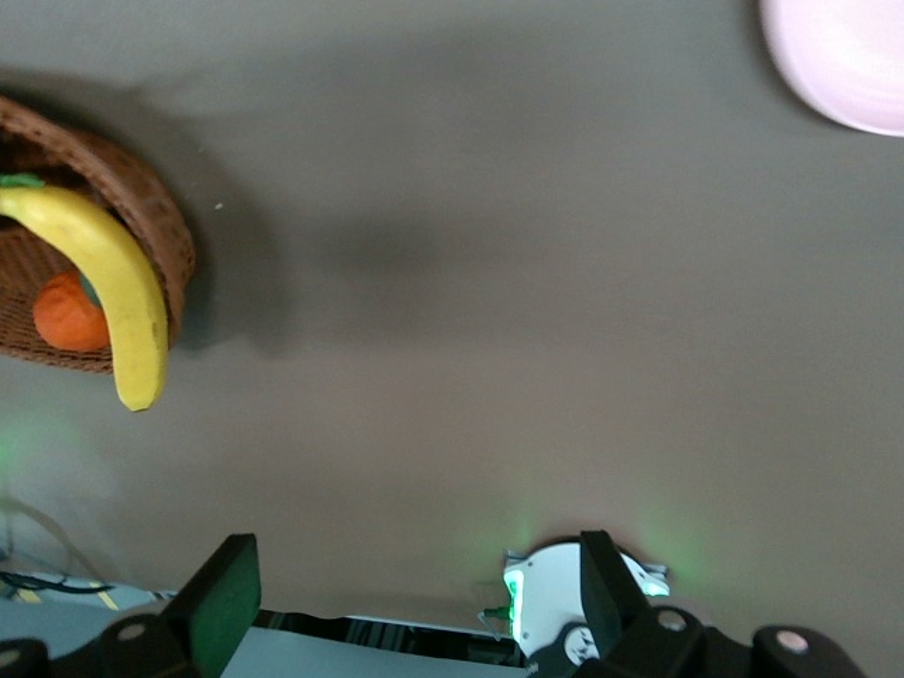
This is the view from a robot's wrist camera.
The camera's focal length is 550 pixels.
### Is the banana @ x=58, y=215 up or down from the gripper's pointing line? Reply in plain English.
In gripper coordinates, the vertical direction toward the banana @ x=58, y=215 is up.

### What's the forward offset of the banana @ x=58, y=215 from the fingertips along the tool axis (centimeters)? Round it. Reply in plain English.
The along-axis distance from the fingertips to the banana @ x=58, y=215 works out to 21 cm.

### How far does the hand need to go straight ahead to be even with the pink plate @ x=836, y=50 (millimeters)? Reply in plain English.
Looking down the gripper's axis, the fingertips are behind the pink plate @ x=836, y=50 by 162 mm.

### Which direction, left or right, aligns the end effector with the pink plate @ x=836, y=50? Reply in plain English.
Measured against the claw, the pink plate @ x=836, y=50 lies right.

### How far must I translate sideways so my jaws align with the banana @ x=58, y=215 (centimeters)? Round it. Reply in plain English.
The left/right displacement of the banana @ x=58, y=215 relative to the tool tip is 25 cm left.

